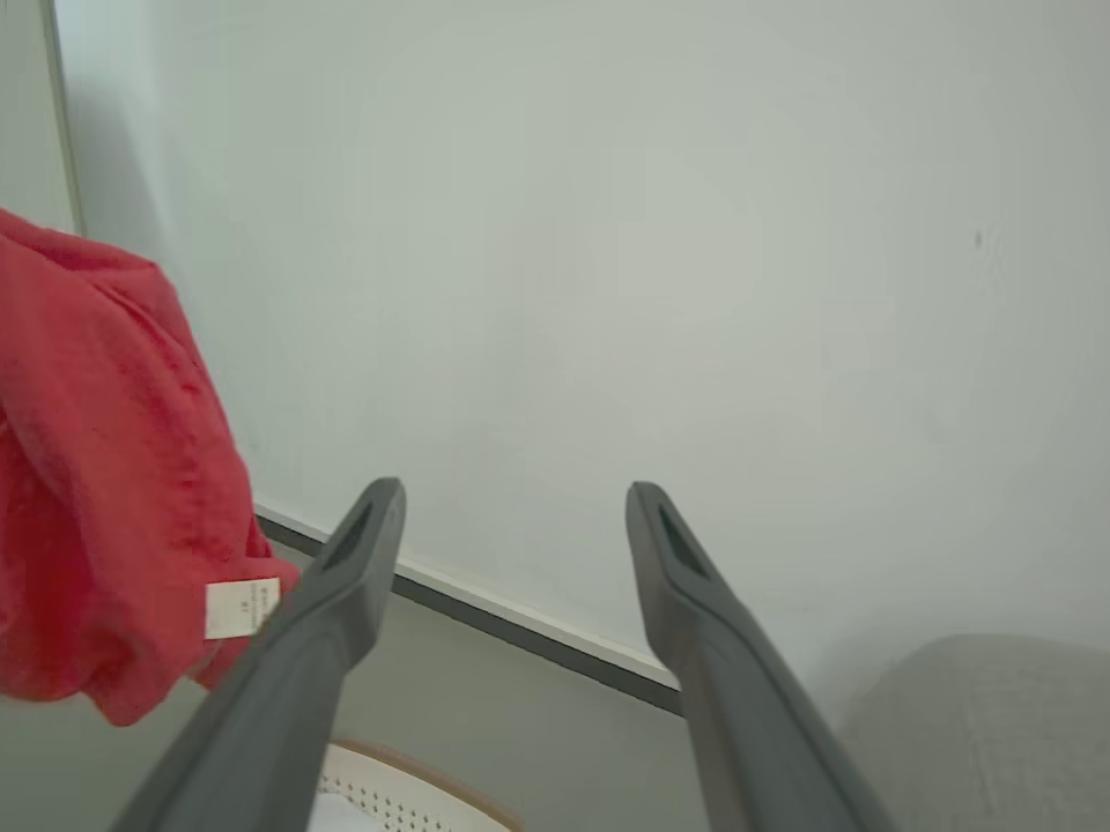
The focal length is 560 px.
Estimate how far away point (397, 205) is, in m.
0.663
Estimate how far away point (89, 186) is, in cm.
91.3
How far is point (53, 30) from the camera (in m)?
0.597
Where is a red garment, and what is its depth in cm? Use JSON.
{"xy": [80, 524], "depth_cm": 19.7}
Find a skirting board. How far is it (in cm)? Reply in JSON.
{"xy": [624, 668], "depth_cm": 72.4}
